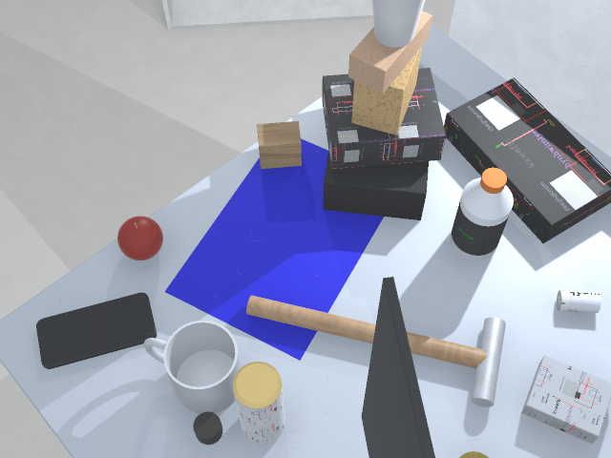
Depth of the hammer near (x=418, y=343) from the viewer?
=> 1026 millimeters
What's the camera depth reading for the box near (x=377, y=144)?
=> 1076 millimeters
Range to the phone near (x=94, y=330)?
=> 1056 millimeters
Would you say the surface at (x=94, y=424) or the surface at (x=511, y=88) is farther from the camera?
=> the surface at (x=511, y=88)
